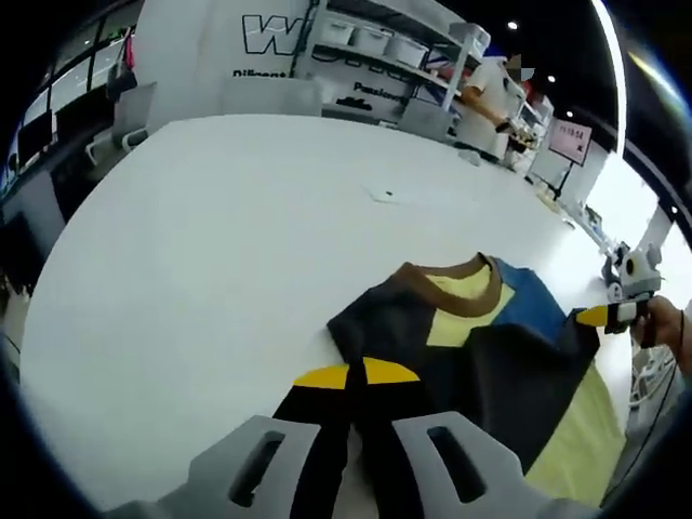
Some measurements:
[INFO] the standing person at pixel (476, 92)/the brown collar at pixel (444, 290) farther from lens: the standing person
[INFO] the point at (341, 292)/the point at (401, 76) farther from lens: the point at (401, 76)
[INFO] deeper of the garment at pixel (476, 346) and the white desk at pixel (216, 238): the white desk
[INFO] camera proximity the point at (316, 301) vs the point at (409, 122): the point at (316, 301)
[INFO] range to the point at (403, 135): 31.1 inches
